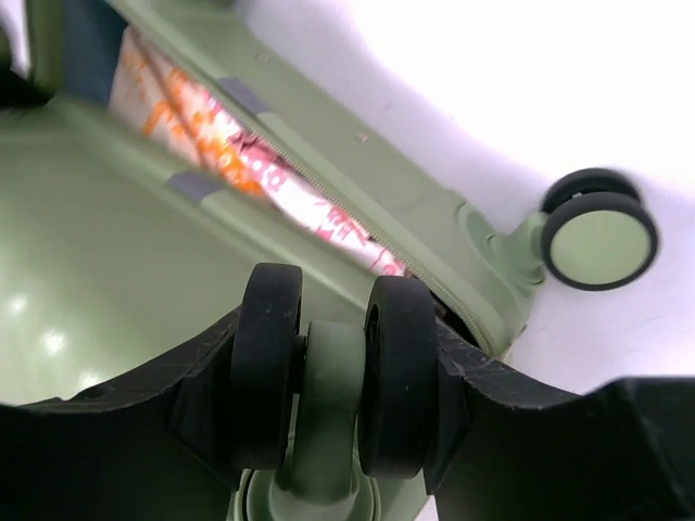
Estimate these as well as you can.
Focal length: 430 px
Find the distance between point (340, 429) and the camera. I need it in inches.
4.2 inches
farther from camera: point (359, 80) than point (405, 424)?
yes
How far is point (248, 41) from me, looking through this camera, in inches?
12.4 inches
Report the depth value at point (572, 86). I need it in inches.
9.4 inches
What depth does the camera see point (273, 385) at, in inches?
3.8 inches
